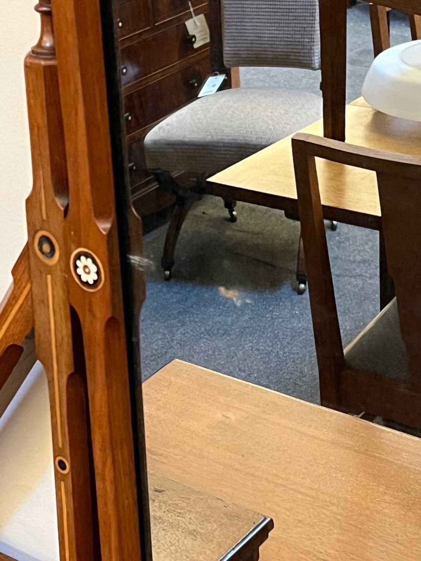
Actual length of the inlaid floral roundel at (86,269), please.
around 3.0 centimetres
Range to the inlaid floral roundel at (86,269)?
around 77.6 centimetres
